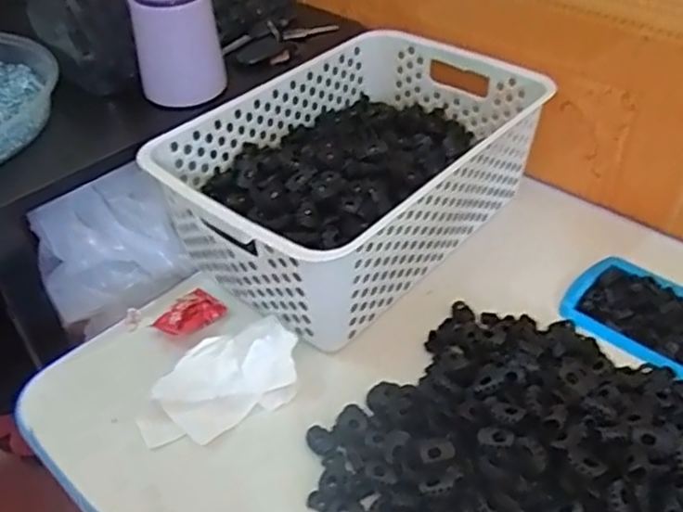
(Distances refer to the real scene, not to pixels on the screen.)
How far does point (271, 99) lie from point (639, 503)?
1.417 ft

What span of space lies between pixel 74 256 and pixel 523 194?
417 millimetres

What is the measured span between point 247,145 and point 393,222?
0.656 feet

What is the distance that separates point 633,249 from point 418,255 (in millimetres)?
199

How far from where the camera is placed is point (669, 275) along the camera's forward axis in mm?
562

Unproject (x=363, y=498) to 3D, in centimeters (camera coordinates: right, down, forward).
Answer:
(1.3, 14.9, 41.3)

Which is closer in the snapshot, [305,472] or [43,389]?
[305,472]

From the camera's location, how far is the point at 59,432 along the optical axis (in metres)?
0.47

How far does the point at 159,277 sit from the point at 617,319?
1.263 feet

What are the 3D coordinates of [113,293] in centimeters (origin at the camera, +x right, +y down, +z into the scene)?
(-20.3, 3.3, 60.0)

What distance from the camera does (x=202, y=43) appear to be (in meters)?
0.59

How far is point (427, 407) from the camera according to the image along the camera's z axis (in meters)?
0.43

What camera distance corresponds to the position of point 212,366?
482mm

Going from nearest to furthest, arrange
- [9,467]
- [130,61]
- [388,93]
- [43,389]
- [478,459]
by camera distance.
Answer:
1. [478,459]
2. [43,389]
3. [130,61]
4. [388,93]
5. [9,467]

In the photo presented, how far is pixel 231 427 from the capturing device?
46.4cm

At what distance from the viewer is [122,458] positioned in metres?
0.45

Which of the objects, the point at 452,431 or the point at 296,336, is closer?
the point at 452,431

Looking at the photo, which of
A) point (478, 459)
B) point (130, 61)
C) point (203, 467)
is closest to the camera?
point (478, 459)

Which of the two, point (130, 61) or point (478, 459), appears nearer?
point (478, 459)

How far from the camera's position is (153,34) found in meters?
0.58

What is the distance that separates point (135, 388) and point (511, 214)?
14.34 inches

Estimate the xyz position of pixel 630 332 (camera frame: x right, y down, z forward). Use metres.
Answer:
(0.220, 0.058, 0.513)

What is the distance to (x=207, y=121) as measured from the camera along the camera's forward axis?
0.56 m
